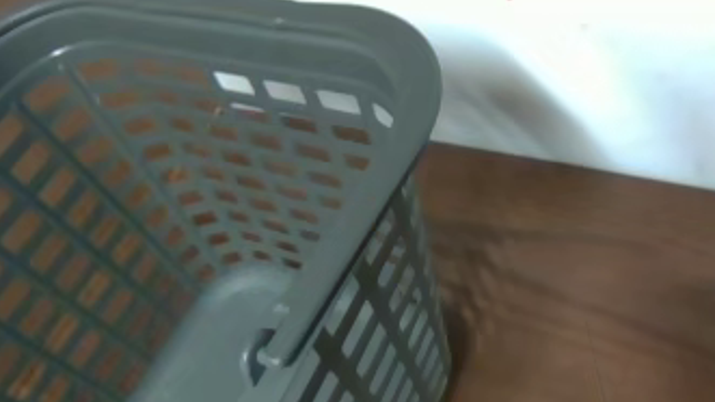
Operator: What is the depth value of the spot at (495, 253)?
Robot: 56.4 centimetres
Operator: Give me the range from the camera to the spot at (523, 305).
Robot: 52.6 centimetres
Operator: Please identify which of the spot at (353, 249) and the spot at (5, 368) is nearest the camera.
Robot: the spot at (353, 249)
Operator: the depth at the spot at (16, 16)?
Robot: 41.7 centimetres
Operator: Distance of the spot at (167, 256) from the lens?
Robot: 55.6 centimetres
